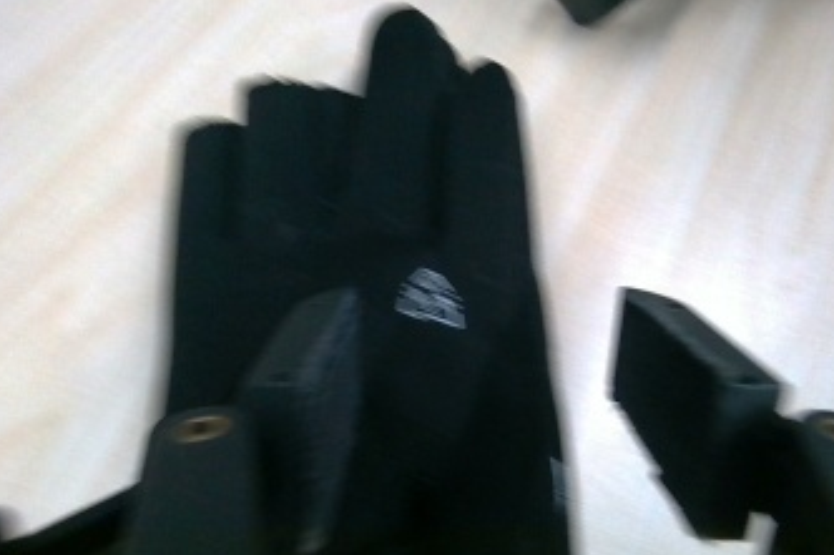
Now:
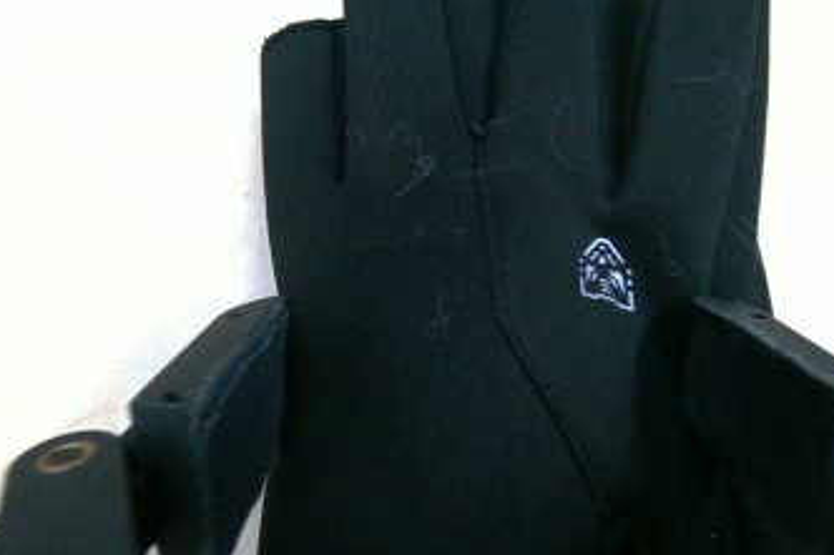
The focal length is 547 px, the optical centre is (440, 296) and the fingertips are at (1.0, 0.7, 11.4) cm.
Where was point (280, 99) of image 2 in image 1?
[194, 180]
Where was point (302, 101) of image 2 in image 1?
[215, 183]
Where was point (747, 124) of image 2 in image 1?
[517, 198]
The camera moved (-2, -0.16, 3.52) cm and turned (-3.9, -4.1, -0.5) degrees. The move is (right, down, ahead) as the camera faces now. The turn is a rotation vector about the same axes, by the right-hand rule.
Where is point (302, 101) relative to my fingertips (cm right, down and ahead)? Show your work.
In image 1: (215, 183)
Lens distortion: small
With the camera's turn undone = (215, 183) rotated by (3.9, 4.1, 0.5) degrees = (257, 145)
Shift in x = 257 - 302 = -45 px
Pixels from centre = 257 - 440 = -183 px
Depth = (focal length · move right - pixels from centre · move ahead) / shift = (547 · (-2) - (-183) · 3.52) / (-45) = (-1094 - (-644.16)) / (-45) = -449.84 / (-45) = 10.0 cm
Right of the camera = (x - centre x) · depth / focal length = (302 - 440) · 10.0 / 547 = -2.5 cm
Down from the camera = (y - centre y) · depth / focal length = (101 - 296) · 10.0 / 547 = -3.6 cm
From the fingertips = (right, down, depth) - fingertips = (-2.5, -3.6, 10.0) - (1.0, 0.7, 11.4) = (-3.5, -4.3, -1.4) cm
Between the fingers? no
